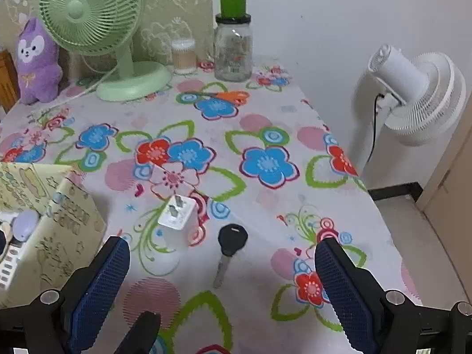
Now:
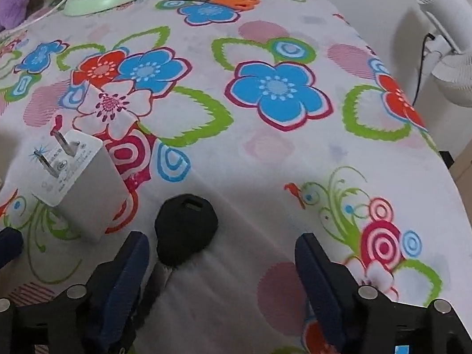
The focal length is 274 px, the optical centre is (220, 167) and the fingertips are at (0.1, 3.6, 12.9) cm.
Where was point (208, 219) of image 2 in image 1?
[243, 234]
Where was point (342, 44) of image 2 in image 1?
[306, 127]
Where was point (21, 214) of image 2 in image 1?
[130, 243]
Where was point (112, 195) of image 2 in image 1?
[191, 227]
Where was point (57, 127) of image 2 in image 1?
[139, 192]
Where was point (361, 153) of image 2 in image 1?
[315, 197]
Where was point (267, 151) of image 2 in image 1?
[266, 201]
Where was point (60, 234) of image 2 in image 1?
[162, 250]
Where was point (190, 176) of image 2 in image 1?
[230, 215]
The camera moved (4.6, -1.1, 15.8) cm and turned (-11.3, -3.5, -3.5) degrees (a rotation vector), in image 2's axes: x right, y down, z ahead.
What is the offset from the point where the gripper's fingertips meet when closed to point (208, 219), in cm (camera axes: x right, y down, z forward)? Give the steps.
In image 1: (243, 234)
Lens distortion: small
Without the rotation = (243, 234) rotated by (11.3, 3.5, 3.5) degrees = (257, 181)
Parallax in x = 257 - 208 = 49 px
Pixels from centre = 257 - 220 = 37 px
Depth = (focal length * move right - pixels from centre * move ahead) / parallax = (274 * 4.6 - 37 * 15.8) / 49 = (1260.4 - 584.6) / 49 = 675.8 / 49 = 13.8 cm
Right of the camera = (x - centre x) * depth / focal length = (208 - 220) * 13.8 / 274 = -0.6 cm
Down from the camera = (y - centre y) * depth / focal length = (219 - 167) * 13.8 / 274 = 2.6 cm
Offset = (right, down, depth) - fingertips = (-0.6, 2.6, 13.8) - (0.1, 3.6, 12.9) = (-0.7, -1.0, 0.9) cm
Would the fingertips close on that exact spot? maybe
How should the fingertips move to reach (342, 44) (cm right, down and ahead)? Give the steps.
In image 1: (306, 127)
Lens distortion: too large to triangulate
Estimated depth ≈ 25.0 cm
Right of the camera ≈ 12.9 cm
Down from the camera ≈ -13.1 cm
Offset = (right, down, depth) - fingertips = (12.9, -13.1, 25.0) - (0.1, 3.6, 12.9) = (12.8, -16.7, 12.1) cm
Would the fingertips close on that exact spot? no
